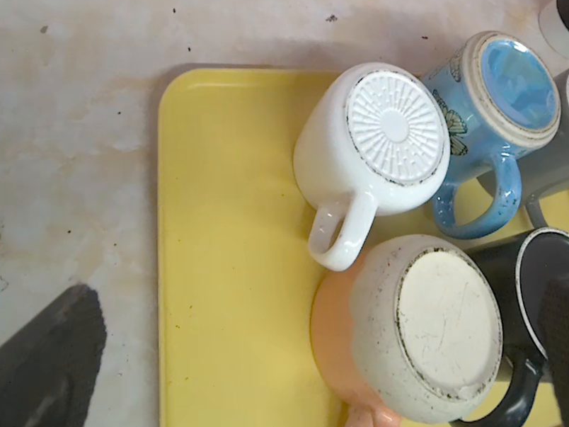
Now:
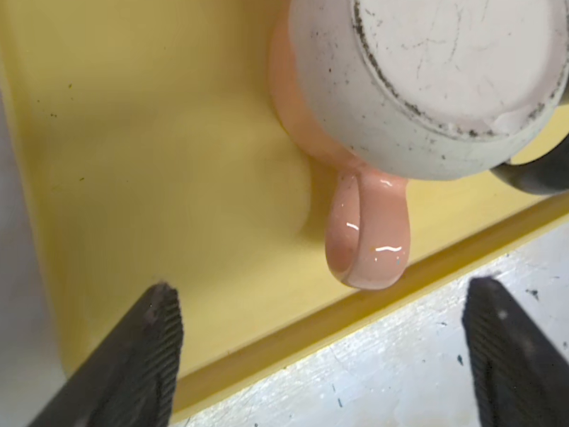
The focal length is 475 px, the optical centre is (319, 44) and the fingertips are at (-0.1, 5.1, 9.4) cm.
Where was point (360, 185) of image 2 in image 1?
[373, 418]
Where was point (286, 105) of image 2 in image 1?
[325, 348]
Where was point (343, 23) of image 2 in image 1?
[389, 318]
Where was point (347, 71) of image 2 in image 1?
[388, 346]
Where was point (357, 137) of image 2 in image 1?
[385, 386]
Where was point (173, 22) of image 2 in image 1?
[258, 270]
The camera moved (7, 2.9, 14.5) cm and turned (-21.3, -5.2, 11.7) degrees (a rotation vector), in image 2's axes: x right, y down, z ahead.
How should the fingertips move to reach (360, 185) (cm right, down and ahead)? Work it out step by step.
In image 1: (373, 418)
Lens distortion: small
With the camera's turn undone = (373, 418) rotated by (21.3, 5.2, -11.7) degrees = (451, 175)
Shift in x = 451 - 360 = 91 px
Pixels from centre = 451 - 319 = 132 px
Depth = (focal length × move right - pixels from centre × move ahead) / shift = (475 × 7 - 132 × 14.5) / 91 = (3325 - 1914) / 91 = 1411 / 91 = 15.5 cm
Right of the camera ≈ 1.3 cm
Down from the camera ≈ 4.3 cm
Offset = (right, down, depth) - fingertips = (1.3, 4.3, 15.5) - (-0.1, 5.1, 9.4) = (1.4, -0.8, 6.1) cm
If I closed now, would that point be between the fingertips? no
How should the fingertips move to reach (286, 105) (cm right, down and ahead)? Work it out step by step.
In image 1: (325, 348)
Lens distortion: small
With the camera's turn undone = (325, 348) rotated by (21.3, 5.2, -11.7) degrees = (402, 131)
Shift in x = 402 - 286 = 116 px
Pixels from centre = 402 - 319 = 83 px
Depth = (focal length × move right - pixels from centre × move ahead) / shift = (475 × 7 - 83 × 14.5) / 116 = (3325 - 1203.5) / 116 = 2121.5 / 116 = 18.3 cm
Right of the camera ≈ -1.2 cm
Down from the camera ≈ 2.2 cm
Offset = (right, down, depth) - fingertips = (-1.2, 2.2, 18.3) - (-0.1, 5.1, 9.4) = (-1.1, -2.9, 8.9) cm
If I closed now, would that point be between the fingertips? no
